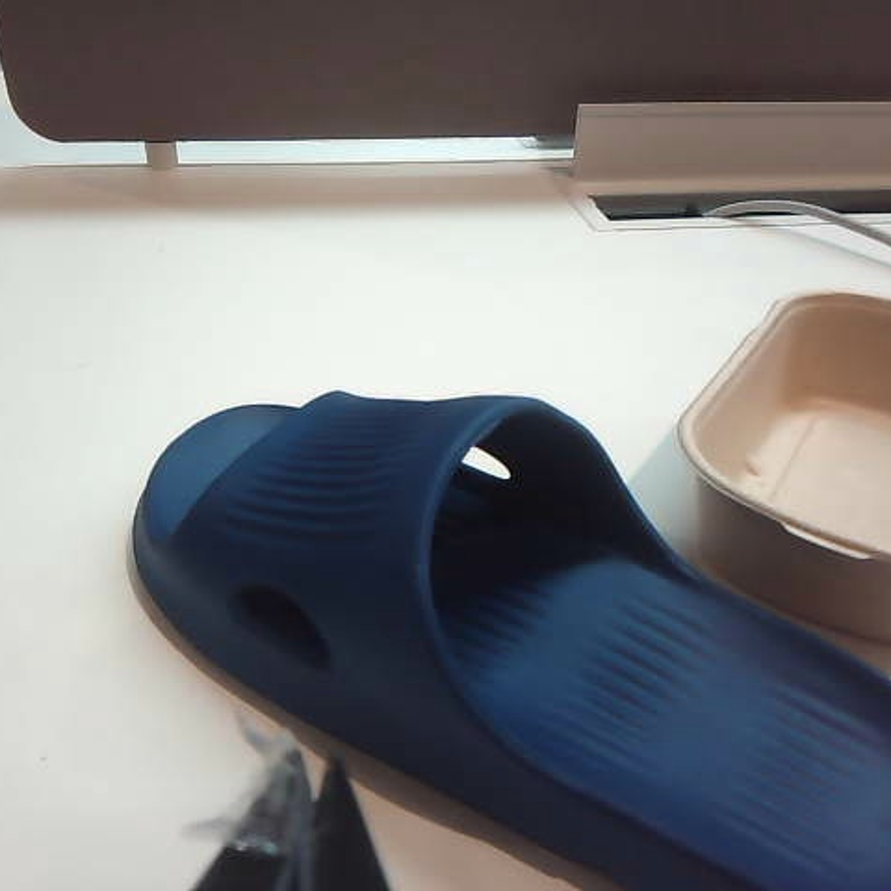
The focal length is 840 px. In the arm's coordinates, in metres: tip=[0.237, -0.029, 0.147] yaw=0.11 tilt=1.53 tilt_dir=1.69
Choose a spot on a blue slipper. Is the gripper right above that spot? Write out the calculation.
Blue slipper: pixel (496, 635)
Going straight down, the gripper lands: below the image
Gap right in the image: about 0.038 m
Gap up in the image: about 0.123 m
Image right, in the arm's axes = (cos(yaw), sin(yaw)) = (cos(0.11), sin(0.11)) = (0.994, 0.110)
Image up, in the arm's axes = (-sin(yaw), cos(yaw)) = (-0.110, 0.994)
Move = gap right * image right + gap up * image up = 0.038 * (0.994, 0.110) + 0.123 * (-0.110, 0.994) = (0.024, 0.126) m
Goal = tip + move = (0.237, -0.029) + (0.024, 0.126) = (0.261, 0.097) m
Length of the move = sqrt(0.024^2 + 0.126^2) = 0.128 m
Lined up (within 0.02 m)? 0.128 >= 0.02, so no
